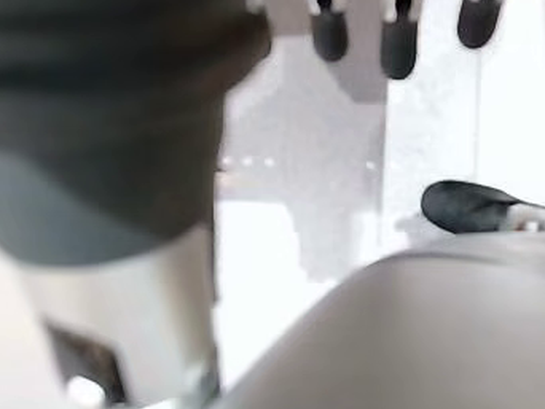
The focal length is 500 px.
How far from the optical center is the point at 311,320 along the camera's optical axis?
104mm

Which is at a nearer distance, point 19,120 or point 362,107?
point 19,120

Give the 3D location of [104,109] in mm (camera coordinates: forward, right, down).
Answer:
(67, -21, -12)

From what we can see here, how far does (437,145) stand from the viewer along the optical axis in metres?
0.656

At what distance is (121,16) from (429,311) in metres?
0.079

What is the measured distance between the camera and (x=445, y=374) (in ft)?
0.299

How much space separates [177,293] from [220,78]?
0.050 m

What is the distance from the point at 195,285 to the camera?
0.375 ft

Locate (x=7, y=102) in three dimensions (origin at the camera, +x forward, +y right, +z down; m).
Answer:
(0.064, -0.031, -0.012)

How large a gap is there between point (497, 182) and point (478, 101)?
0.111 meters

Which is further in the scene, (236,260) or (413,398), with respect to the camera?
(236,260)

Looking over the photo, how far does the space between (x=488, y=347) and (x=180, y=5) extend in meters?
0.085

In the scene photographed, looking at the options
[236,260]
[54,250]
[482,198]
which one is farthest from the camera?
[236,260]

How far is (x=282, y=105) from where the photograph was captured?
0.771 m

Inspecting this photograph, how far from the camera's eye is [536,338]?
0.332ft

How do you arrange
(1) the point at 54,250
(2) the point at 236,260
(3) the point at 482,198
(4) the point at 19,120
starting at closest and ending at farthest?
1. (4) the point at 19,120
2. (1) the point at 54,250
3. (3) the point at 482,198
4. (2) the point at 236,260

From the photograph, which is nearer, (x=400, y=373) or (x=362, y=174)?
(x=400, y=373)

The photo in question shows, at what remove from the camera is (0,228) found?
9.3 centimetres

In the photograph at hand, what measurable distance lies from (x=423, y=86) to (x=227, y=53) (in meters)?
0.641

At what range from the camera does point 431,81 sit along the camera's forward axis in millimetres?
663

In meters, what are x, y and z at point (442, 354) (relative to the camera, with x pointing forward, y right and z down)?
(0.095, 0.033, 0.029)

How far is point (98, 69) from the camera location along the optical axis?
0.223 ft

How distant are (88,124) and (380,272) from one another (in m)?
0.079
